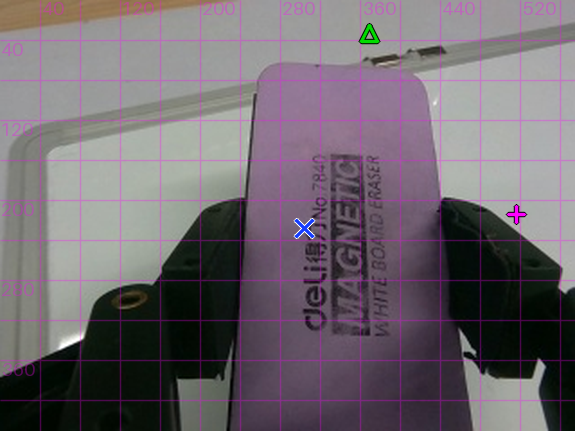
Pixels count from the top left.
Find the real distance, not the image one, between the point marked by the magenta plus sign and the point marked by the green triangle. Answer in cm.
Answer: 16.8 cm
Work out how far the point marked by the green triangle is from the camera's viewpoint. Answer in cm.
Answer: 27.8 cm
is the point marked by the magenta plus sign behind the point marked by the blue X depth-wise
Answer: yes
